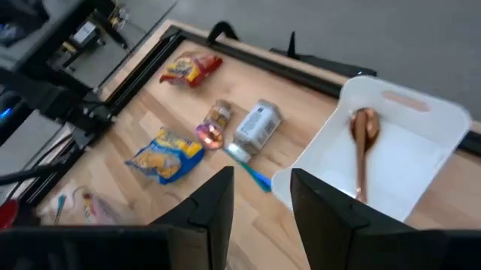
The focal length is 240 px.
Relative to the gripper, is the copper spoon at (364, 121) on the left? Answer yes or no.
No
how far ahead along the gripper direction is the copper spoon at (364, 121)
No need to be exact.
Approx. 24 cm
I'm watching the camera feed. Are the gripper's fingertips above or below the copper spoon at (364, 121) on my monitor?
Below
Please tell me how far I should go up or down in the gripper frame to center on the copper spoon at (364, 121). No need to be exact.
Down 5 cm
